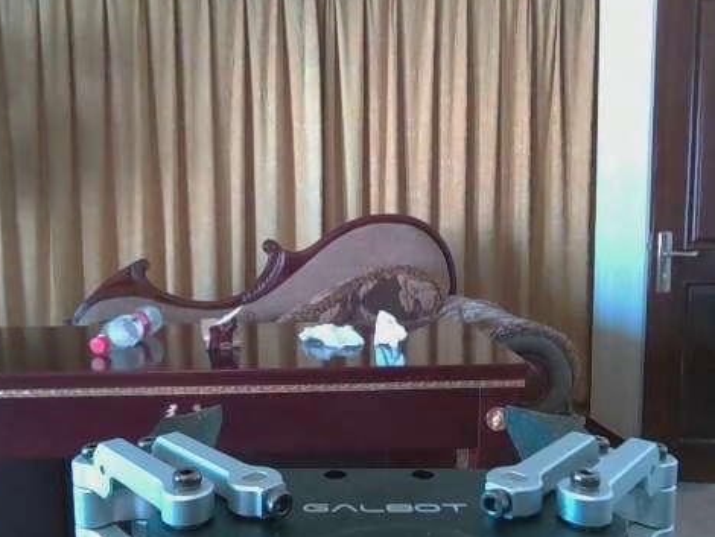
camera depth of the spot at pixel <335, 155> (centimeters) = 315
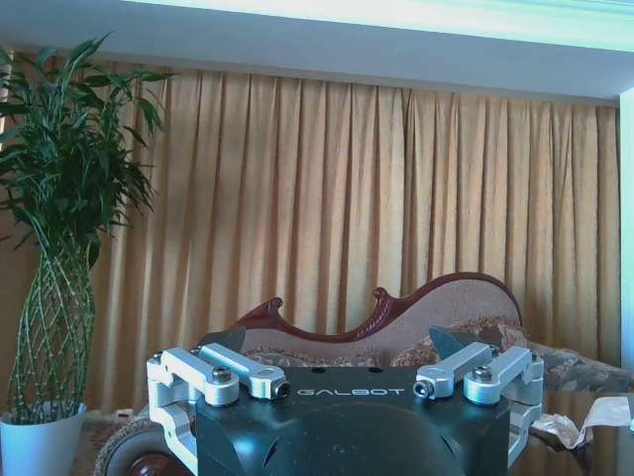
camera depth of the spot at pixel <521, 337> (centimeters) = 187
